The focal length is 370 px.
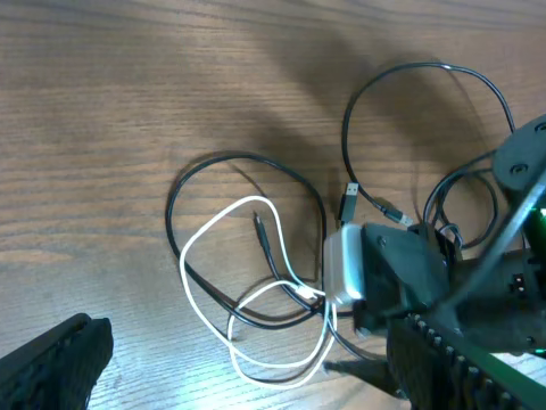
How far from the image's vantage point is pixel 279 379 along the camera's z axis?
0.356 meters

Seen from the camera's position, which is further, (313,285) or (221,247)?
(313,285)

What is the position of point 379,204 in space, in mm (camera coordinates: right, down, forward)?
(115, -1, 411)

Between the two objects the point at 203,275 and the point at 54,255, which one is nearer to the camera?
the point at 54,255

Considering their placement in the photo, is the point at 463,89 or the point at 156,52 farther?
the point at 463,89

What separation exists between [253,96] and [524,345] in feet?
0.946

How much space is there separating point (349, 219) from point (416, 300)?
193 millimetres

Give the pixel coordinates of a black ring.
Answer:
[228,161]

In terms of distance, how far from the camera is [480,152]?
488 mm

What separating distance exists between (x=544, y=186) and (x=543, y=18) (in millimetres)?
563

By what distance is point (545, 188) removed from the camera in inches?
6.06

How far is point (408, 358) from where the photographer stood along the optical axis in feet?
0.311

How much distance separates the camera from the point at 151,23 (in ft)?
1.081

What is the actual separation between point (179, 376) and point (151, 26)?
31.4cm

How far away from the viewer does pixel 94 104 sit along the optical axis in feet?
1.002

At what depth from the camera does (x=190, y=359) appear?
323 millimetres

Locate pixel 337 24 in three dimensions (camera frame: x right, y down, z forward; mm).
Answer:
(70, -200, 412)

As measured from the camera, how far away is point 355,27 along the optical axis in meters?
0.422
